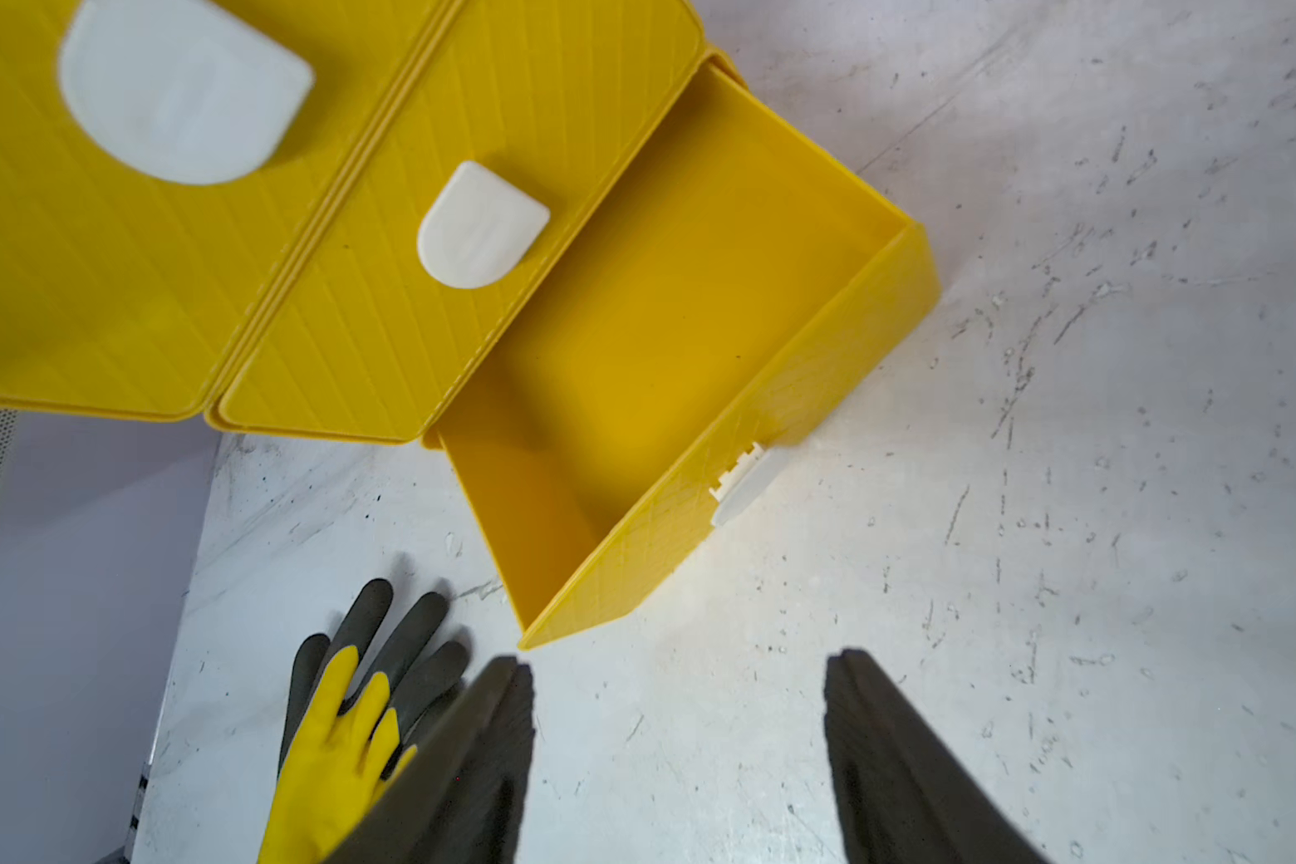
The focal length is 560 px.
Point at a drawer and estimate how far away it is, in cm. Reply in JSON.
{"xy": [568, 51], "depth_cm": 16.3}
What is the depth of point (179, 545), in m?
0.563
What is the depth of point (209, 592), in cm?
47.1
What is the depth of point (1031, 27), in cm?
21.1
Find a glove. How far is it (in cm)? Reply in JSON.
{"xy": [352, 740], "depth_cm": 29.6}
